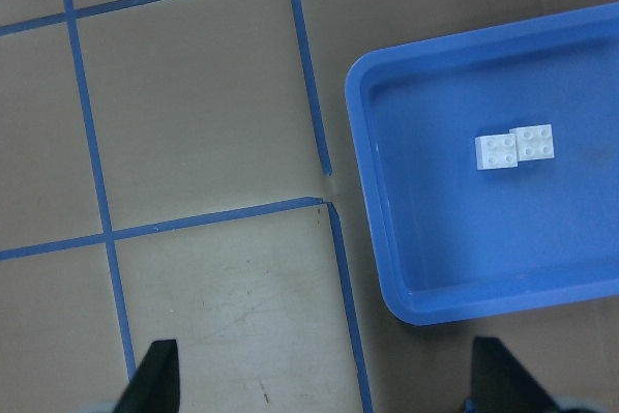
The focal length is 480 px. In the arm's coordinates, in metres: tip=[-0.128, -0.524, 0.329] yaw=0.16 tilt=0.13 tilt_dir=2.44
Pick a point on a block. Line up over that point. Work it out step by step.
Block: pixel (496, 149)
Where the gripper would land: (331, 225)
Offset right in the image ≈ 0.159 m
Offset up in the image ≈ 0.075 m
Image right, in the arm's axes = (cos(yaw), sin(yaw)) = (cos(0.16), sin(0.16)) = (0.987, 0.159)
Image up, in the arm's axes = (-sin(yaw), cos(yaw)) = (-0.159, 0.987)
Move = offset right × image right + offset up × image up = 0.159 × (0.987, 0.159) + 0.075 × (-0.159, 0.987) = (0.145, 0.099) m
New position = tip + move = (-0.128, -0.524) + (0.145, 0.099) = (0.017, -0.425) m
Length of the move = √(0.145² + 0.099²) = 0.176 m
Already lined up (within 0.02 m)? 0.176 ≥ 0.02, so no
